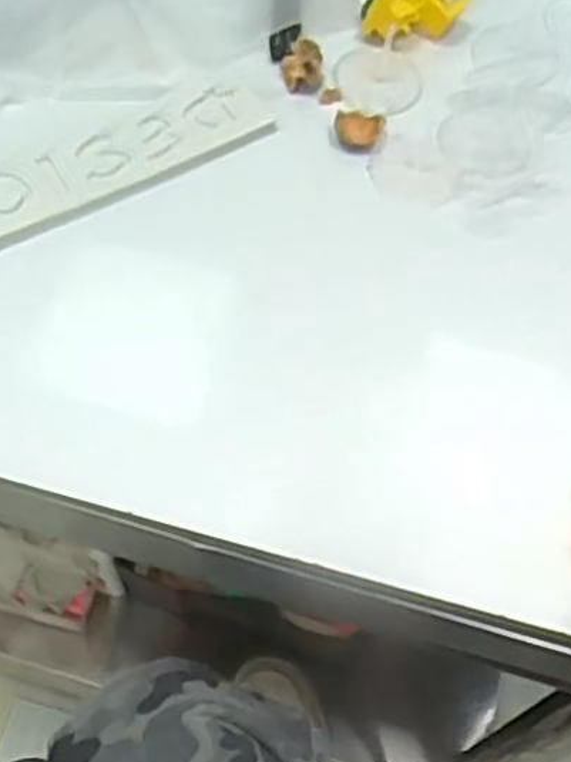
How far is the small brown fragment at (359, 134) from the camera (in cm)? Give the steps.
Edge pixels: (333, 129), (385, 129)
Physical size ≈ 2.1 cm
Size in the image = 385 - 333 = 52 px
Focal length ≈ 930 px
Depth = focal length × physical size / size in the image = 930 × 2.1 / 52 = 37.6 cm
